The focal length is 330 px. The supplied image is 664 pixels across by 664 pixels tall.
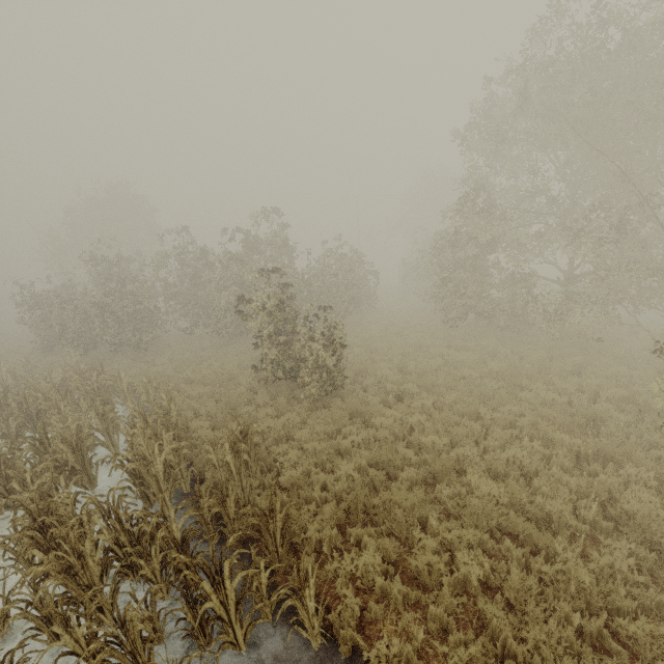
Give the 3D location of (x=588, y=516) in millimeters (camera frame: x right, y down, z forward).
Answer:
(4372, 3135, 5652)

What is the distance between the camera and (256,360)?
15.4 metres

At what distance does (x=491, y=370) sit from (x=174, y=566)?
1122 centimetres

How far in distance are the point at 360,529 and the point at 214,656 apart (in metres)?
2.68

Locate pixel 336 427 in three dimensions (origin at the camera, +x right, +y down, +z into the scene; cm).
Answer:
(13, 270, 934)

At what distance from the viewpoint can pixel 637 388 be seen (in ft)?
30.8

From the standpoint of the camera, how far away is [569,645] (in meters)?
3.99

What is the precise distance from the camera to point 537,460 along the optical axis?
7047 mm

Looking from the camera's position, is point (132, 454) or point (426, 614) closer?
point (426, 614)

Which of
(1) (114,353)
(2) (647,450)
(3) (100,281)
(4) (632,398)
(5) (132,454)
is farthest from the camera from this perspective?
(3) (100,281)

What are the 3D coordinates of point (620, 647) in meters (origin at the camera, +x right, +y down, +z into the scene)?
(3.39, 3.71, 3.90)

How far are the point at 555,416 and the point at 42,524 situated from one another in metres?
10.8

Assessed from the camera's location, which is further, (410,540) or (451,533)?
(410,540)

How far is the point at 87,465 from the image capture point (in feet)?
26.3

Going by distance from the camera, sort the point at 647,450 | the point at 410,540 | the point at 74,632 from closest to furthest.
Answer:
1. the point at 74,632
2. the point at 410,540
3. the point at 647,450

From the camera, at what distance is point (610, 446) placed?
6906 millimetres

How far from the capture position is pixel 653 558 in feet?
16.0

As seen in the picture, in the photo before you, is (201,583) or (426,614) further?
(426,614)

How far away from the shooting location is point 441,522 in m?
6.12

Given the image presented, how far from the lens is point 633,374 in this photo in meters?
10.9

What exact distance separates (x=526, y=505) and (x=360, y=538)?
3108 mm

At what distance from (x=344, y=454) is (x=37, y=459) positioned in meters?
7.73

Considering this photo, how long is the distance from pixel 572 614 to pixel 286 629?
3785mm
